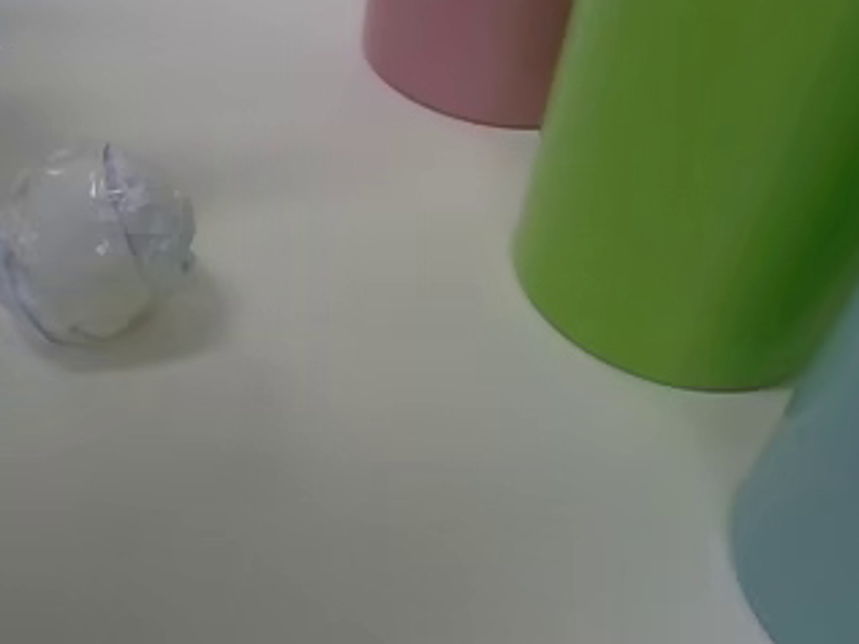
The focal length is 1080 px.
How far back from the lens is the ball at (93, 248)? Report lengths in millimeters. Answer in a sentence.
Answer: Measured from the camera, the ball at (93, 248) is 372 millimeters away.
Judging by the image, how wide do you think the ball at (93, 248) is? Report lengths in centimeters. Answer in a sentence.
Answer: For the ball at (93, 248), the width is 7.3 centimeters.
